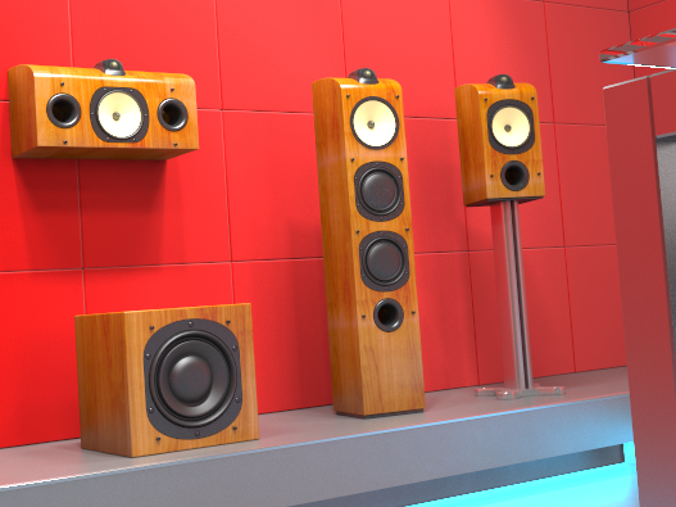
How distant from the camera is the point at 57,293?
3382 mm

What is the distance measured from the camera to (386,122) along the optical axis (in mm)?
3439

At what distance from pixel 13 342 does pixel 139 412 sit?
0.65 m

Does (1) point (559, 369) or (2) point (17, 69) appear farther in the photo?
(1) point (559, 369)

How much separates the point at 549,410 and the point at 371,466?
2.14ft

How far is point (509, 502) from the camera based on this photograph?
322cm

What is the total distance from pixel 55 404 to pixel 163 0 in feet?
4.30

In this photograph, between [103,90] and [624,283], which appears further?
[103,90]

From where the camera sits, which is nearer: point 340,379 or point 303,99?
point 340,379

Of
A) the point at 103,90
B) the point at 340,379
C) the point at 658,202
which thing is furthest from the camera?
the point at 340,379

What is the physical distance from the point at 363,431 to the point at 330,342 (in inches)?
23.0

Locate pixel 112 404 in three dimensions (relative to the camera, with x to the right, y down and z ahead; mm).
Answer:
(-574, 384, 2922)

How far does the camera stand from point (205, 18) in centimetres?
372

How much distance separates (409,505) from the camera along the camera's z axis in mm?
3300

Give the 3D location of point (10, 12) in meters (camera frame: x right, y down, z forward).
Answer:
(-0.97, -0.71, 3.36)

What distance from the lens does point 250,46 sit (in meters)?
3.81

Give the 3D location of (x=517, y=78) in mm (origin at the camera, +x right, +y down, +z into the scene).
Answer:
(710, -690, 4462)

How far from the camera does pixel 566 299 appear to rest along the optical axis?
4.51 metres

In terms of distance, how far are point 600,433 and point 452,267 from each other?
0.97 meters

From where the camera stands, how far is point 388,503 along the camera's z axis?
326 cm

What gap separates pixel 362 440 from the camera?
9.80 feet

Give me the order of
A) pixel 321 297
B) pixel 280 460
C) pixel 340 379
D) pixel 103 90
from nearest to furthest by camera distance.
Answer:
pixel 280 460
pixel 103 90
pixel 340 379
pixel 321 297

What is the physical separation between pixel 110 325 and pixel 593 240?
7.76ft
